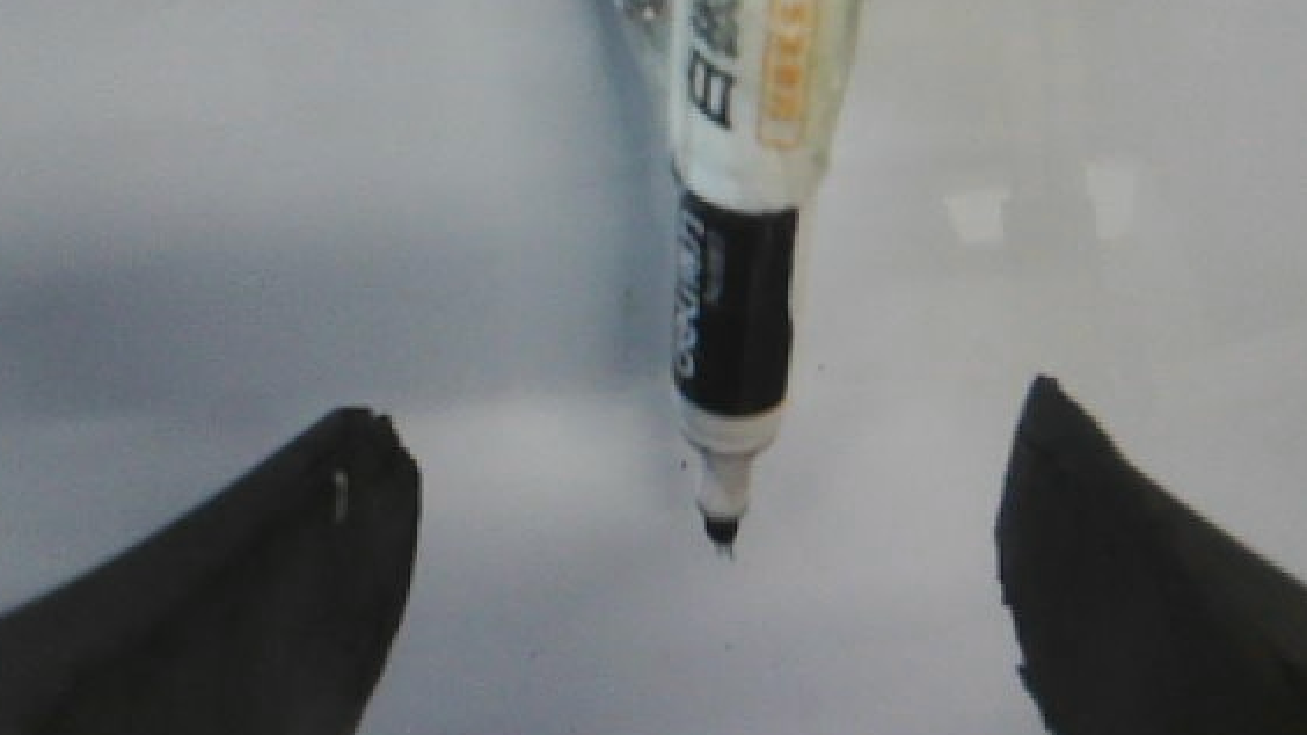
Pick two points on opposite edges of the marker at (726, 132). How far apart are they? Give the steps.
True size ≈ 1.7 cm
Edges: (671, 128), (828, 142)
Size in the image = √((828 - 671)² + (142 - 128)²) = 158 px
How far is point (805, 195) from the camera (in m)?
0.12
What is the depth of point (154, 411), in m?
0.16
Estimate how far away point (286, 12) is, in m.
0.13
